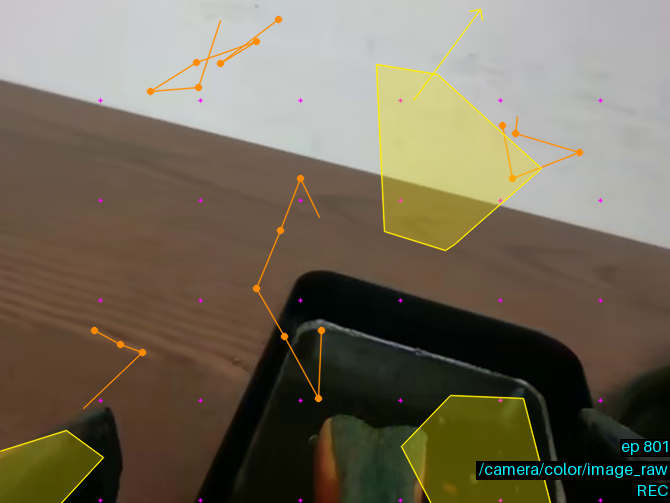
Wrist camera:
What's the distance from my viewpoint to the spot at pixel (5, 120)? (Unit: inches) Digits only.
21.0

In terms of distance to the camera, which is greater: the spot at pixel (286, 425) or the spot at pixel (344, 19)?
spot at pixel (344, 19)

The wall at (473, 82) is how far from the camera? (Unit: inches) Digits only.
21.5

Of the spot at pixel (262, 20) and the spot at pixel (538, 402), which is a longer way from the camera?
spot at pixel (262, 20)

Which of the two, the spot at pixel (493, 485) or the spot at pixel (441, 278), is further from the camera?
spot at pixel (441, 278)

